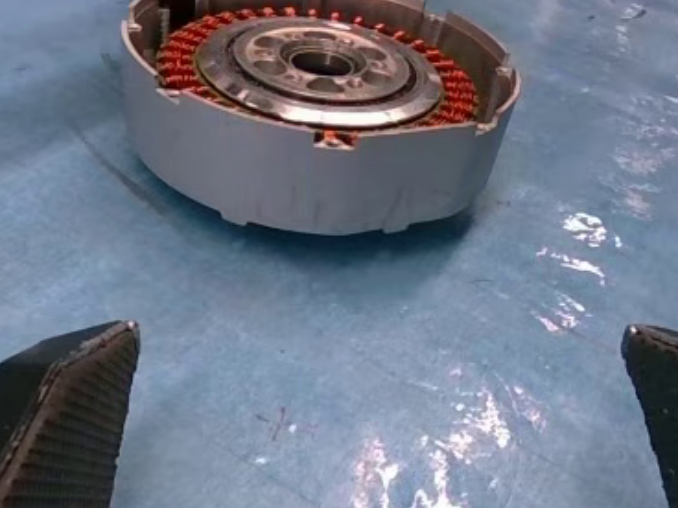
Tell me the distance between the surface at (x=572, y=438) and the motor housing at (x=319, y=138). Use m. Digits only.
0.073
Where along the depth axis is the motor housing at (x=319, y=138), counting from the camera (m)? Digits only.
0.142
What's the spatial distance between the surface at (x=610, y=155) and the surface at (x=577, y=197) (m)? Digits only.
0.033
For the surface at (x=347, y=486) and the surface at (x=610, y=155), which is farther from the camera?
surface at (x=610, y=155)
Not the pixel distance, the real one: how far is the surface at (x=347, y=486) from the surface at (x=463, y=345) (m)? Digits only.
0.043
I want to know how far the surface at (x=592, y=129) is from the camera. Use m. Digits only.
0.236
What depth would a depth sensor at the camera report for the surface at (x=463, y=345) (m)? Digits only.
0.145
